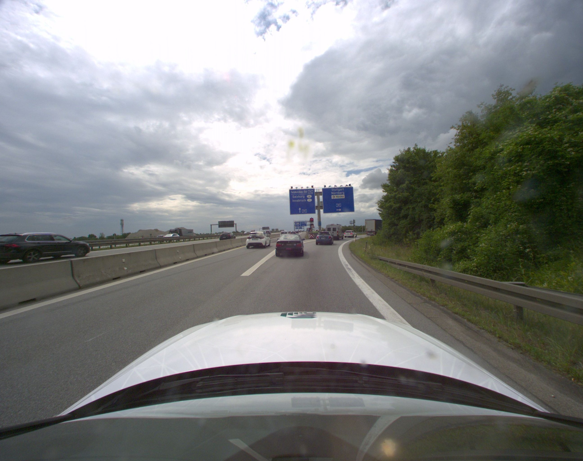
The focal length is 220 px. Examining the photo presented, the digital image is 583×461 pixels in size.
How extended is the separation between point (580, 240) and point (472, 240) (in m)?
2.80

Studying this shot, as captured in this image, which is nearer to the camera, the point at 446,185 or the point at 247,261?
the point at 247,261

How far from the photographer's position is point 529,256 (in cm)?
665

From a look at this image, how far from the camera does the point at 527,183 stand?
6.32 meters

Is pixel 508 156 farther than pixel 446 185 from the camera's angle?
No

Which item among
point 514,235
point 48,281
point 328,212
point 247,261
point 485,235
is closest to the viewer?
point 48,281

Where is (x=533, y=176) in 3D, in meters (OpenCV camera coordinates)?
(6.80, -1.48, 6.25)

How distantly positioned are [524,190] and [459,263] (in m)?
2.94

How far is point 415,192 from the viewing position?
17.9 m

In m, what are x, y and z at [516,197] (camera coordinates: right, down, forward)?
(7.32, -1.03, 7.23)

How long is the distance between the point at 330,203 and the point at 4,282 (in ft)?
154

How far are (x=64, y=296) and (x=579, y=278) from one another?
11981 mm

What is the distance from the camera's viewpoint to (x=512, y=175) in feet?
21.3

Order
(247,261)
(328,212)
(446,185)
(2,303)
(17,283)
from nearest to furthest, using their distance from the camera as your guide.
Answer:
(2,303)
(17,283)
(247,261)
(446,185)
(328,212)

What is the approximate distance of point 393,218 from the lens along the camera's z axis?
63.3 feet

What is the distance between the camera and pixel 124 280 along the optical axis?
7115 mm

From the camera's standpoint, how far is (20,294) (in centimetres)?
487

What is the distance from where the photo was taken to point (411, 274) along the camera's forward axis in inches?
269

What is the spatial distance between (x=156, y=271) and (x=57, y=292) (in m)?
3.19

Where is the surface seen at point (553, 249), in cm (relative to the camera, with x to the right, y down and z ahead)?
(756, 60, 638)

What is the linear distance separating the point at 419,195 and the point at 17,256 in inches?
1003

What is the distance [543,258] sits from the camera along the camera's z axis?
659 centimetres

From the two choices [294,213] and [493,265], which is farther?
[294,213]
